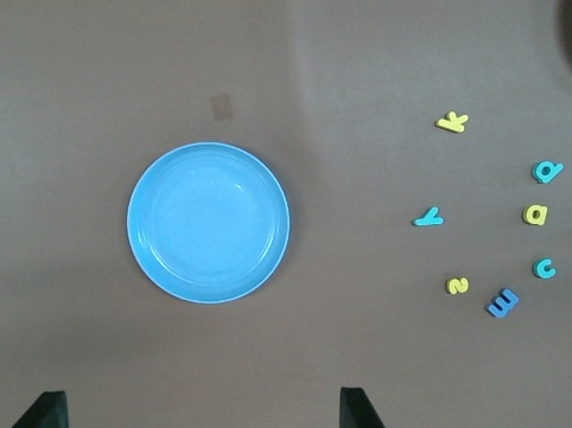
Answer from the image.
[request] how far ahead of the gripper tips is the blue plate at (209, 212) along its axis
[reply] Still 41.7 centimetres.
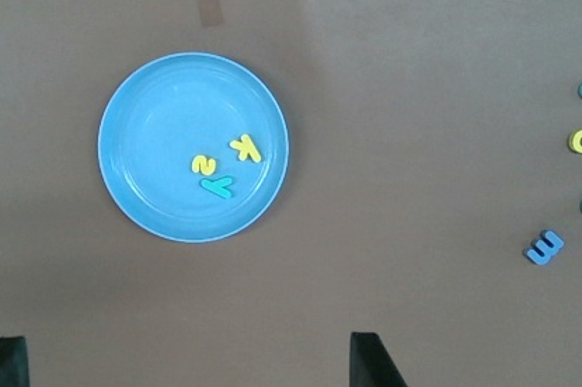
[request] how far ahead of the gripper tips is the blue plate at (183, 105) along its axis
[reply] Still 41.8 centimetres.
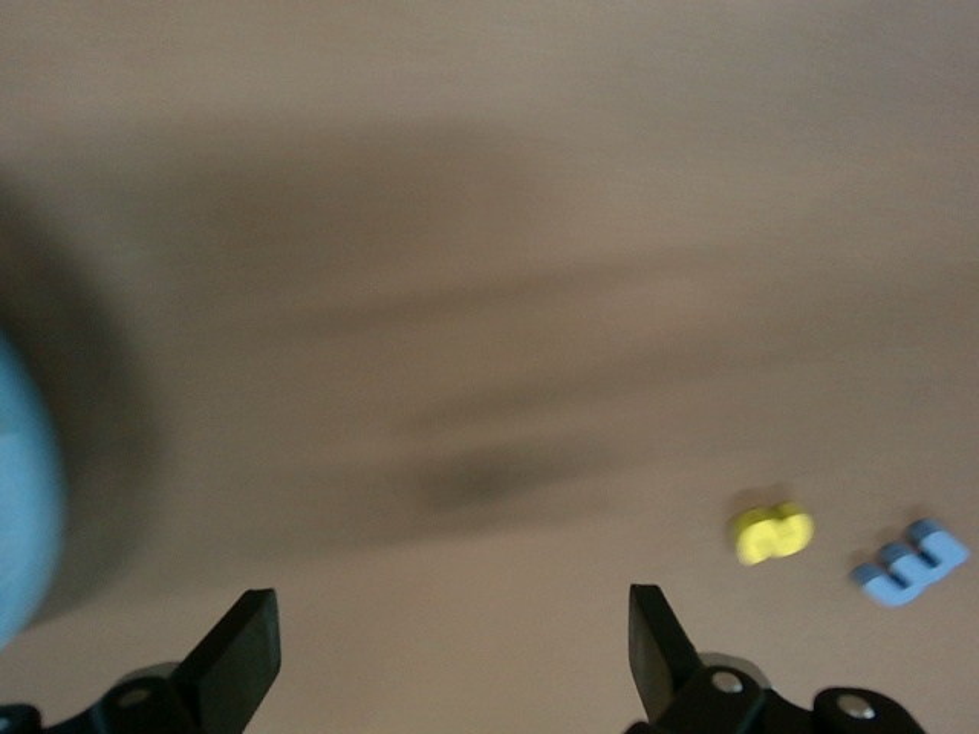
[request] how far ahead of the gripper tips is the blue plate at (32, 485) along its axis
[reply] Still 1.1 centimetres.
